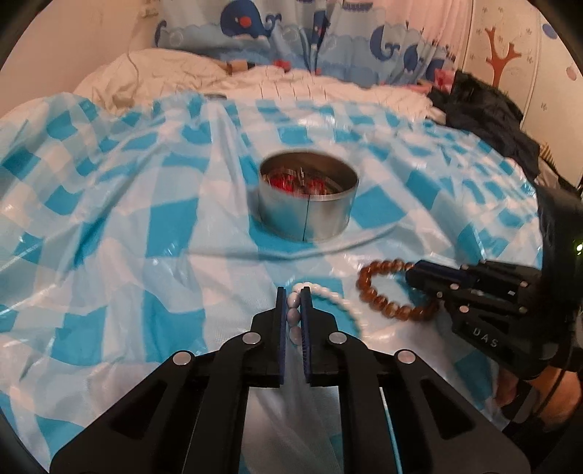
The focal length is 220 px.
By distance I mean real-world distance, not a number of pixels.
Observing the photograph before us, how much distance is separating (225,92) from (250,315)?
2.380 ft

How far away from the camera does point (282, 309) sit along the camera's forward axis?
9.9 centimetres

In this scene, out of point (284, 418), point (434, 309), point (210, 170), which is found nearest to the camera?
point (284, 418)

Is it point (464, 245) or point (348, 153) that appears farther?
point (348, 153)

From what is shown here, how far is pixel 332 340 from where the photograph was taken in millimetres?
77

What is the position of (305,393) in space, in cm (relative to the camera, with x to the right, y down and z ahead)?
(0.9, 8.6, 10.2)

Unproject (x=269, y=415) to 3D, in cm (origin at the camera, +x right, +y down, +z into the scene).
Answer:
(-1.0, 9.4, 9.1)

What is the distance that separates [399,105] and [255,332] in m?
0.981

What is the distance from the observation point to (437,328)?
14.1 centimetres

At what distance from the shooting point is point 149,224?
18.7 cm

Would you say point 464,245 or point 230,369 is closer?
point 230,369

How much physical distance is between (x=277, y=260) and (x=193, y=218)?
8.3cm

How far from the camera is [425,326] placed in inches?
5.68

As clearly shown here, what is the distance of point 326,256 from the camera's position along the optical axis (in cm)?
19.5

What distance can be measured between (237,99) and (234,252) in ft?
1.769

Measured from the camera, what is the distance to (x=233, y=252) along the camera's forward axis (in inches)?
7.04

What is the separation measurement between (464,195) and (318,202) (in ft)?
0.987

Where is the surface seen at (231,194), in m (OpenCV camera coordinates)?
(-0.062, -0.045, 0.231)

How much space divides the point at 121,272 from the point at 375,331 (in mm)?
193

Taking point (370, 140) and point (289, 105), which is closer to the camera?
point (370, 140)

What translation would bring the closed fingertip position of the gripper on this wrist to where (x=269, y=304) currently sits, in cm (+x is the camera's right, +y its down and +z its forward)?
(-1.4, 1.3, 2.4)

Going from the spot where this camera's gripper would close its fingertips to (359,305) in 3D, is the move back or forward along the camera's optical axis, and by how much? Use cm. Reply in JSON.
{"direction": "forward", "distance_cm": 3.2}

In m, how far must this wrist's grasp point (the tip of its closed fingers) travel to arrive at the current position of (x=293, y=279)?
0.045

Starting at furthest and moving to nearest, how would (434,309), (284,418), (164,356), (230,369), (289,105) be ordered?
1. (289,105)
2. (434,309)
3. (164,356)
4. (284,418)
5. (230,369)

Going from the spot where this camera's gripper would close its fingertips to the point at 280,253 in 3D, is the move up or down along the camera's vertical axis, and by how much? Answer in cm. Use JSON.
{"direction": "up", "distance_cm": 2.1}

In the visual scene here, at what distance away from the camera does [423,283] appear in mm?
156

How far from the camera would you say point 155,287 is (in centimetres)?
15.7
